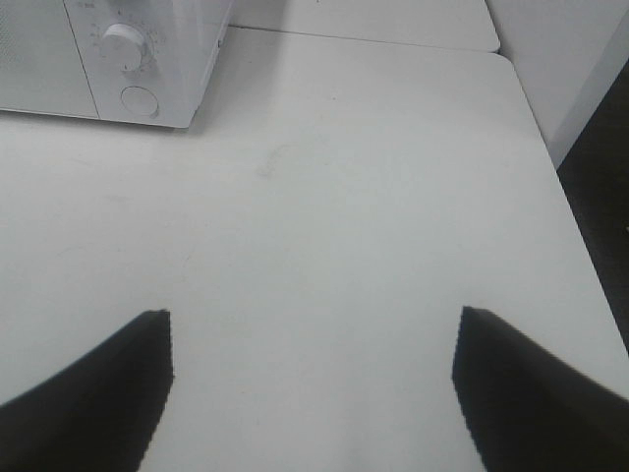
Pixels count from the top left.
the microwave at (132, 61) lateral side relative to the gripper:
Left.
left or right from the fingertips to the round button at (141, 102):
Left.
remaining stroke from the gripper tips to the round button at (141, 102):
38.8 cm.
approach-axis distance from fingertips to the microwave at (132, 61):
34.9 cm.
